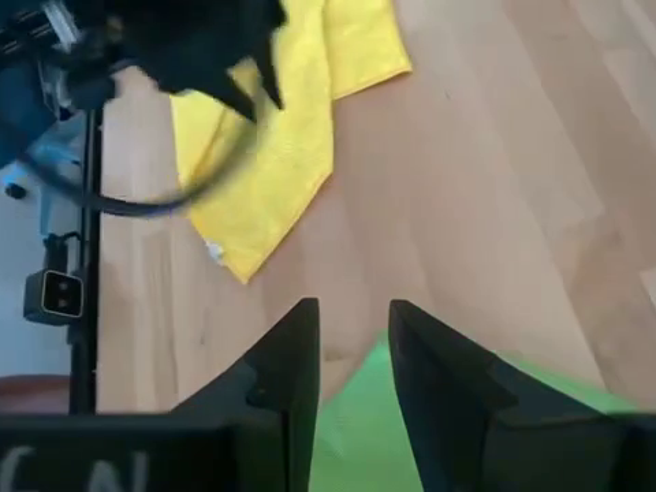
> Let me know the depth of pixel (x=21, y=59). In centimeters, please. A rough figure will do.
67
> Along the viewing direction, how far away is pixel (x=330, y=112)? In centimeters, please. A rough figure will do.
44
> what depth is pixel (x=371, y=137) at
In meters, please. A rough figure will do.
0.42
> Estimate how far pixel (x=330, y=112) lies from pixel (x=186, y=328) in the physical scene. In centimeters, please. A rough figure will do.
25
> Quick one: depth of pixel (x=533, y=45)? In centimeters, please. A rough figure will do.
39
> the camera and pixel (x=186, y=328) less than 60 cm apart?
Yep.
